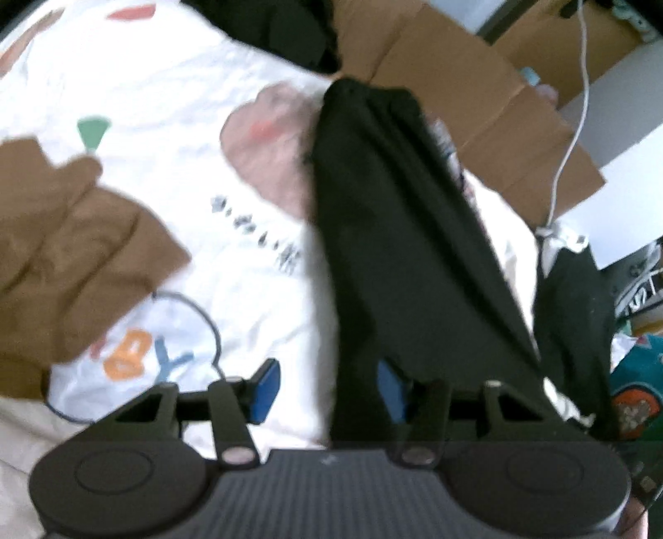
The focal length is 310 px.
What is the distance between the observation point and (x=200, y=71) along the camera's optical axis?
0.952ft

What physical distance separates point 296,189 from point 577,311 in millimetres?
485

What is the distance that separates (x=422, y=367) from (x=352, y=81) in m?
0.331

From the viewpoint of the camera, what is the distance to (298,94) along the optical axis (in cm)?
33.9

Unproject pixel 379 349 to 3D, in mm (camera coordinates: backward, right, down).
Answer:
(-244, 40, 47)

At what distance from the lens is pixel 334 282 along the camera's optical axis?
0.863ft

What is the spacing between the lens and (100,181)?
0.667 ft

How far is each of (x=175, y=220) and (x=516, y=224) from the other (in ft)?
1.672

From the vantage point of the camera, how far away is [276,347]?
9.30 inches

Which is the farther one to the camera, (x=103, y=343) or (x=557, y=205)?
(x=557, y=205)

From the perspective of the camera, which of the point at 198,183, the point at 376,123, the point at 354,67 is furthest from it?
the point at 354,67

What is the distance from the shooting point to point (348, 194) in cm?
27.6

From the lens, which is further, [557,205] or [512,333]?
[557,205]

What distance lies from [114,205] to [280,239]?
14.8 centimetres

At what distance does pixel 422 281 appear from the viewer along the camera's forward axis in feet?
0.949

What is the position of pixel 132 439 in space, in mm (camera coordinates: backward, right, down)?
(-60, -49, 37)

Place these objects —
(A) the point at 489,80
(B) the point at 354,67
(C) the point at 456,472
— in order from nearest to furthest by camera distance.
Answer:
(C) the point at 456,472
(A) the point at 489,80
(B) the point at 354,67

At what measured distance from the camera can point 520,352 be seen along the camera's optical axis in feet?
1.076

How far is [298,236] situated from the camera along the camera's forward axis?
10.69 inches

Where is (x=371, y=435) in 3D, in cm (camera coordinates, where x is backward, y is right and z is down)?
(-21.4, 3.2, 10.9)

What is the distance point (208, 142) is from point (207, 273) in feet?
0.446

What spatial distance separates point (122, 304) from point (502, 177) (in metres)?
0.588

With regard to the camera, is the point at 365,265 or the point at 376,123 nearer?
the point at 365,265
